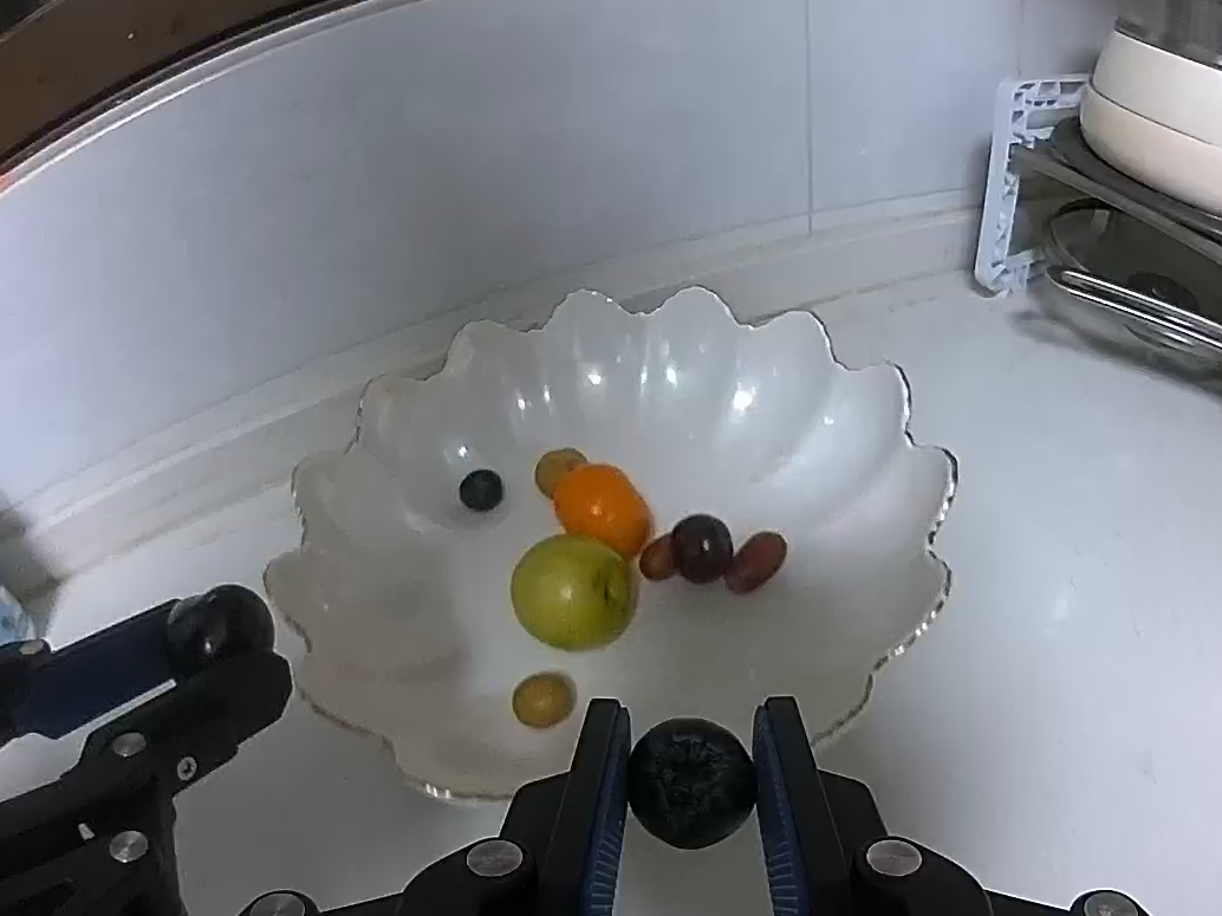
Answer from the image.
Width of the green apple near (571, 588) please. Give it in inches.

2.0

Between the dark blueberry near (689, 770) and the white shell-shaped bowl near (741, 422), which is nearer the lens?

dark blueberry

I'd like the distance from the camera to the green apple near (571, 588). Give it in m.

0.274

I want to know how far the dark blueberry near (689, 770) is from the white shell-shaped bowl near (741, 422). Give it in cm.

27.7

